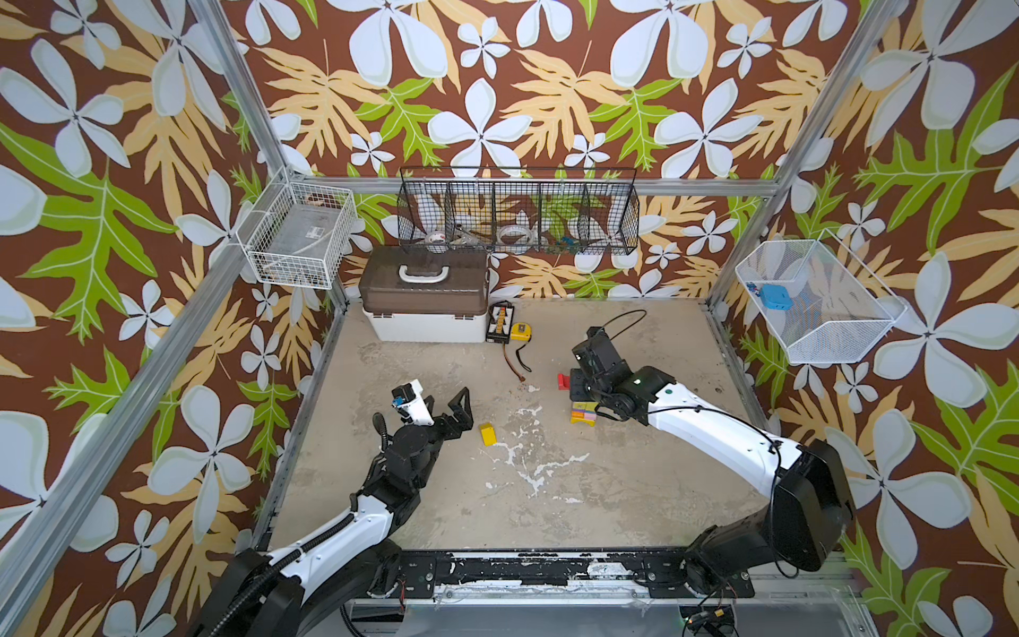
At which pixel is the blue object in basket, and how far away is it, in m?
(774, 296), 0.871 m
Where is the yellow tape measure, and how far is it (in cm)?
(520, 330), 112.9 cm
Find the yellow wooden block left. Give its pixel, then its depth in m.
(488, 431), 0.932 m
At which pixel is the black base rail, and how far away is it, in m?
(511, 574), 0.764 m
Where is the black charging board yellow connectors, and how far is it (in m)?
(500, 320), 1.163 m
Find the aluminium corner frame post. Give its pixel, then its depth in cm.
(805, 156), 87.5 cm
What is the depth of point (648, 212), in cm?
102.8
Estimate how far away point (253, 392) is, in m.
0.839
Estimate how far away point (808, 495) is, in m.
0.422
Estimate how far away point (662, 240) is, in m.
1.096
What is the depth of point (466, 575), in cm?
76.2
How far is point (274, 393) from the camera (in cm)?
91.7
